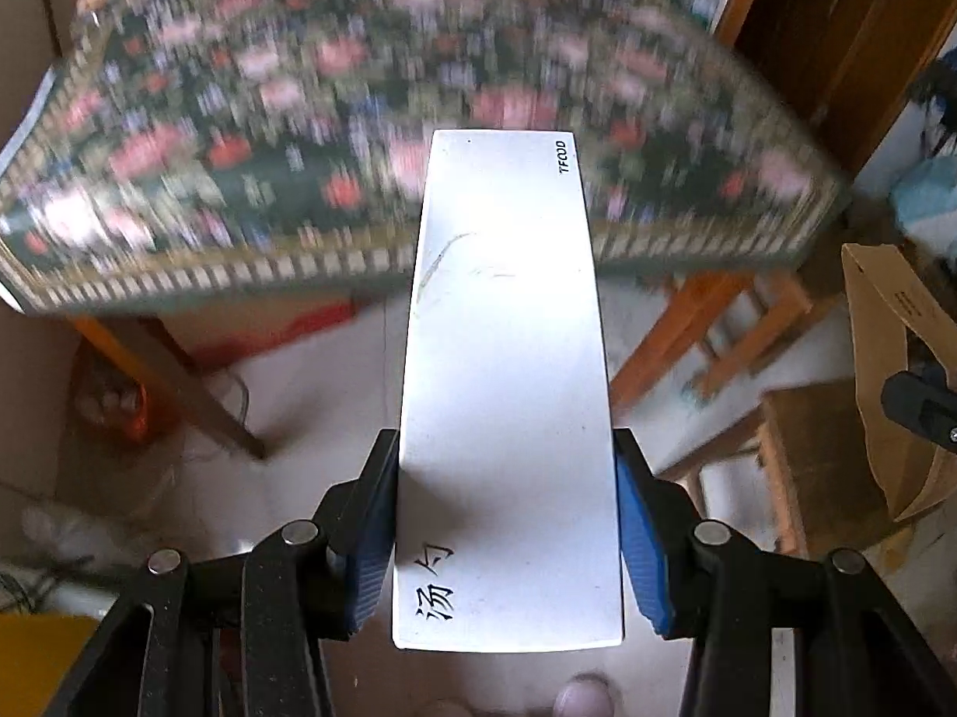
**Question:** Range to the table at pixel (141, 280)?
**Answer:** roughly 28.1 centimeters

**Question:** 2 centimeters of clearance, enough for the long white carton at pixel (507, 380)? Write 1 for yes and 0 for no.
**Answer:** 0

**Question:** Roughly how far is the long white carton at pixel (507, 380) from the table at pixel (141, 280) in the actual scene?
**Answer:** roughly 32.5 centimeters

